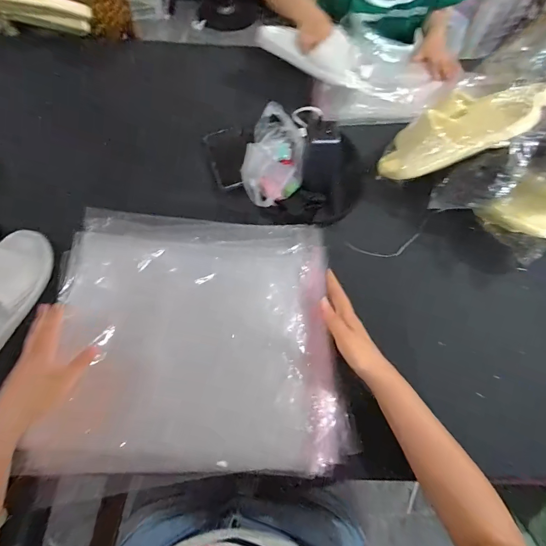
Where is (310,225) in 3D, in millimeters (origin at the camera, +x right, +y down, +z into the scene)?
(63, -79, 554)

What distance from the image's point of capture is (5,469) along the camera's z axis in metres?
0.358

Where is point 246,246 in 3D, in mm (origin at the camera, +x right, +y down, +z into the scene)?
(-45, -45, 550)

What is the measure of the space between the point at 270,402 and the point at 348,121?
65.9 centimetres

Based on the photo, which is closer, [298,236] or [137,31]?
[298,236]

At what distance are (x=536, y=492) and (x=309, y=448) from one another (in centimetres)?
82.2

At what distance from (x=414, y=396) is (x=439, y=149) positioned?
411mm

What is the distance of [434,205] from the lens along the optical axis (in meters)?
0.569

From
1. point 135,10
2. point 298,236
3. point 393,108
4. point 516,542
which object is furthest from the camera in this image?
point 135,10

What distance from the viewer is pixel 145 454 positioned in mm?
390

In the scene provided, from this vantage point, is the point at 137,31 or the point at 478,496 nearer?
the point at 478,496

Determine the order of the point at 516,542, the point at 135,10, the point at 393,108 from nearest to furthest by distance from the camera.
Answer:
the point at 516,542
the point at 393,108
the point at 135,10

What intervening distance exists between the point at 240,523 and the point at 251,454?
14.7cm

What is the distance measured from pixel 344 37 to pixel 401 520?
137.0 centimetres

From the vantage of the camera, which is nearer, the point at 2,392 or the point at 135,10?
the point at 2,392

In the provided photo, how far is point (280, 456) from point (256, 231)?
339 mm

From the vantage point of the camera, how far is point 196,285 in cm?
51.0

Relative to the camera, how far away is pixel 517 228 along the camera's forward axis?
544 millimetres

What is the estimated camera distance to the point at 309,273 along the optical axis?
20.32 inches

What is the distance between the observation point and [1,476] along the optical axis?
355mm

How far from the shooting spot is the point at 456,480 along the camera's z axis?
0.375 m

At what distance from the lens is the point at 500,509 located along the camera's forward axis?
35.6cm

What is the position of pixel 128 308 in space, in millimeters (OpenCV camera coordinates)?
(-209, 51, 474)
